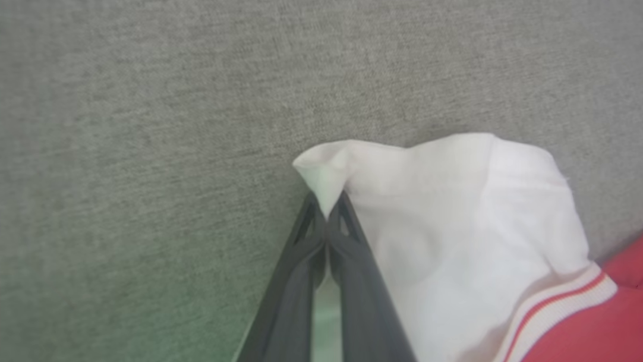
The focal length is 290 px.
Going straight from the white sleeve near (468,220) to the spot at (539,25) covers 10.4 cm.
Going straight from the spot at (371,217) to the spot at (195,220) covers 6.0 cm.
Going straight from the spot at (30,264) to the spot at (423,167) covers 13.3 cm.
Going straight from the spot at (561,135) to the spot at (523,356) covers 9.9 cm.
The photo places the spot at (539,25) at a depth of 12.7 cm.
